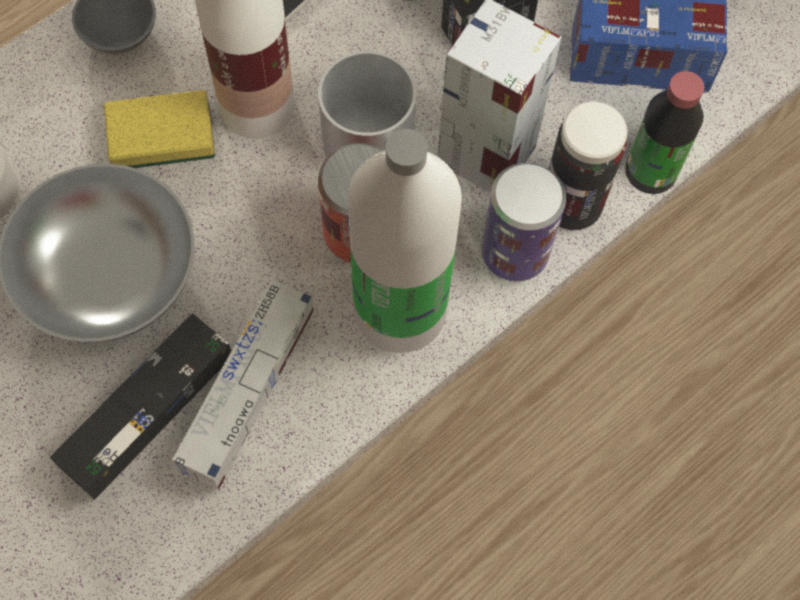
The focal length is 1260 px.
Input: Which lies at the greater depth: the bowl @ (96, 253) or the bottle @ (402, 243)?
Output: The bowl.
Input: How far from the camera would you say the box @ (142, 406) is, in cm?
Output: Close to 111.0 centimetres.
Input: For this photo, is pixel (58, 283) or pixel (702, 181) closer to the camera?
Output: The closer one is pixel (58, 283).
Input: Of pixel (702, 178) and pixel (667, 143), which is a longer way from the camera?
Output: Pixel (702, 178) lies farther out.
